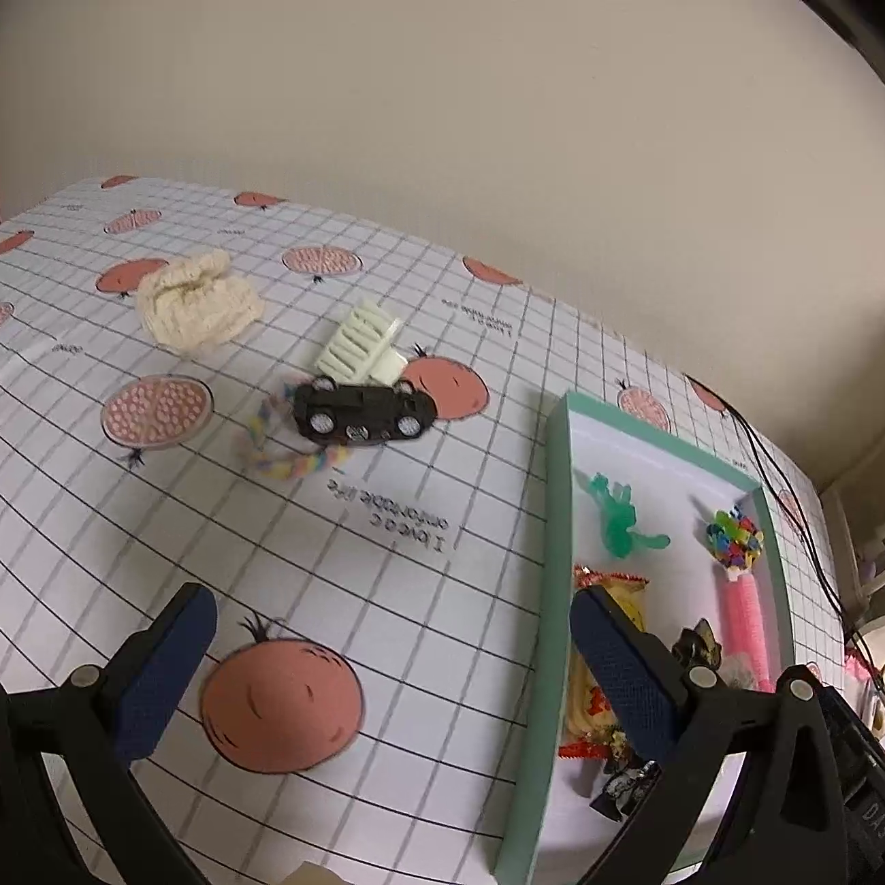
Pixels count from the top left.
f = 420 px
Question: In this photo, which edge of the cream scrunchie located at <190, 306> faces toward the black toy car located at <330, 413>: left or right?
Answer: right

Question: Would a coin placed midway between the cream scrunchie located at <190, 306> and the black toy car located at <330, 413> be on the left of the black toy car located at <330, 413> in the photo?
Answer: yes

